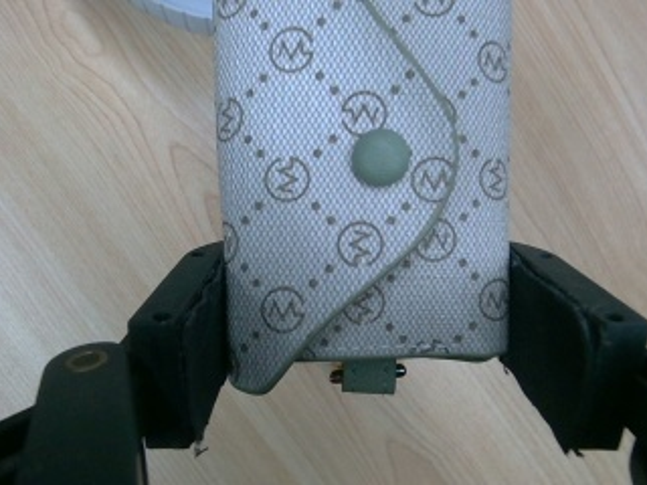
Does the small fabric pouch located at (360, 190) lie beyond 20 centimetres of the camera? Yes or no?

no

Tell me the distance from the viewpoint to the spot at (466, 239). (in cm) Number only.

7.9

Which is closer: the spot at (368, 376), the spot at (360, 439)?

spot at (368, 376)

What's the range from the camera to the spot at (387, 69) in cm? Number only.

7.4

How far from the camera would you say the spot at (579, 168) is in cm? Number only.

23.0

